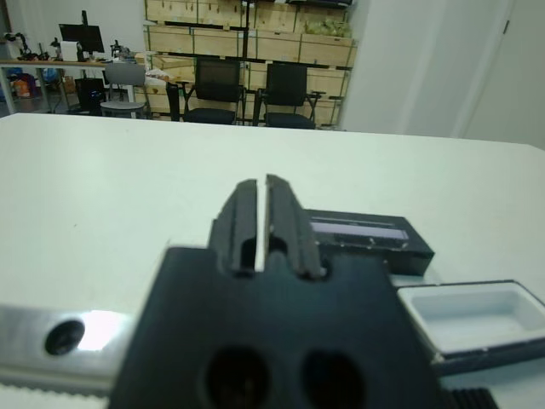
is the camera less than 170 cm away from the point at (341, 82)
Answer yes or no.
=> no
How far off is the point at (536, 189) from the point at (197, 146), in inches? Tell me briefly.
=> The estimated distance from the point at (536, 189) to the point at (197, 146) is 22.6 in.
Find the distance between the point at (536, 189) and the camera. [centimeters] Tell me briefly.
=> The point at (536, 189) sits 39.5 cm from the camera.
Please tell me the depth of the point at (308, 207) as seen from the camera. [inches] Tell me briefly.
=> Looking through the camera, the point at (308, 207) is about 11.5 in away.
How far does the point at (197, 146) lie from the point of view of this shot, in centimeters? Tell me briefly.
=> The camera is separated from the point at (197, 146) by 46.3 cm.
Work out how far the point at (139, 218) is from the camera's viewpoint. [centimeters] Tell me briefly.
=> Relative to the camera, the point at (139, 218) sits at a depth of 25.0 cm.
